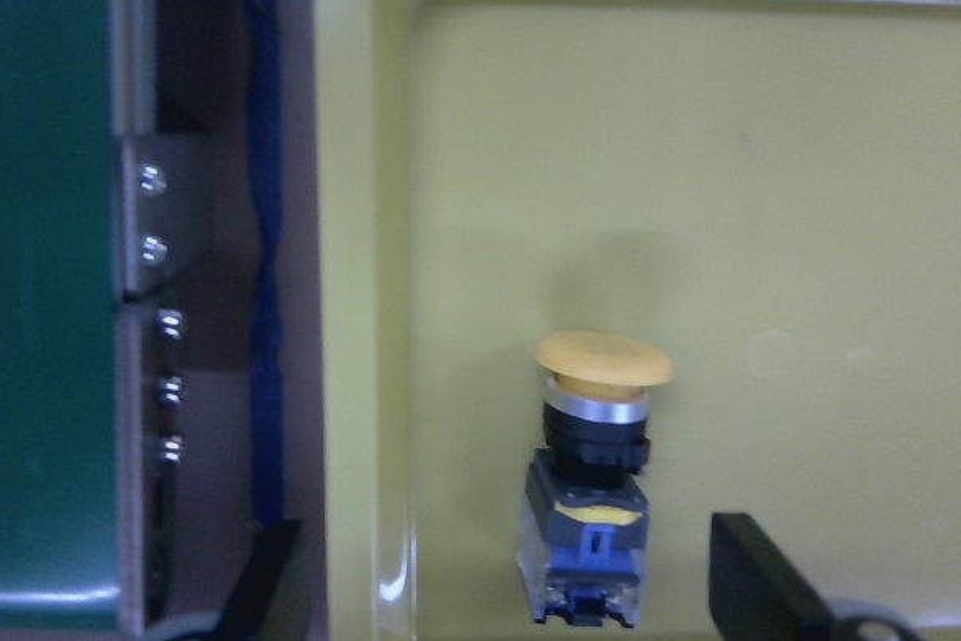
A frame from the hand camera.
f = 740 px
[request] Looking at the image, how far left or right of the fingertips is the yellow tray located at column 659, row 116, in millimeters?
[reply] It's 50 millimeters to the right.
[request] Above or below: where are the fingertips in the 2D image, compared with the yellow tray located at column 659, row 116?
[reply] The fingertips appear below the yellow tray located at column 659, row 116 in the 2D image.
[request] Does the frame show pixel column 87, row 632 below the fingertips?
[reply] Yes.
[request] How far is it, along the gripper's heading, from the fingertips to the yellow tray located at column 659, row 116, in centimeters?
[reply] Close to 7.2 centimeters.
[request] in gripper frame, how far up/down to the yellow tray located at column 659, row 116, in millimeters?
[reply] You'd move 100 millimeters up.
